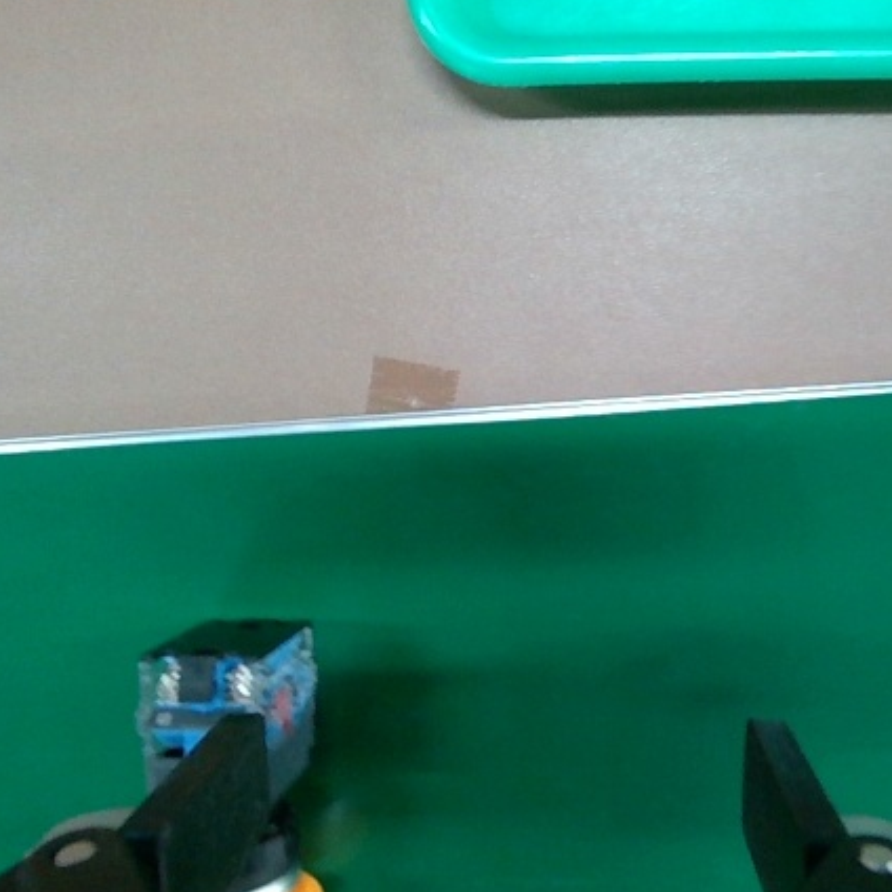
Input: Quick one: fingertip distance to the green tray located at (516, 9)?
Output: Around 21.7 cm.
